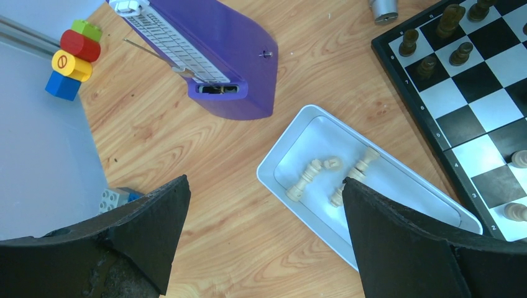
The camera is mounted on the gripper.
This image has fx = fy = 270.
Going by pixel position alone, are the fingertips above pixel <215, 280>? yes
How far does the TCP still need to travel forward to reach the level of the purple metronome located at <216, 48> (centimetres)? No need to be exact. about 15 cm
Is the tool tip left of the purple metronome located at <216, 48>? no
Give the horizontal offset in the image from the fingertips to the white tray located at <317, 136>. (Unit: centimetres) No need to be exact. right by 6 cm
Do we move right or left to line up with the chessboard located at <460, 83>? right
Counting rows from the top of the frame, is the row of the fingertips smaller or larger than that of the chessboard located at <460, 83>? larger
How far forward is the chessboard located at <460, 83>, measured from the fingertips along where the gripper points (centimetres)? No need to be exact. about 14 cm
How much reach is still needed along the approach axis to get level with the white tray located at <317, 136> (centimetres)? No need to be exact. about 14 cm
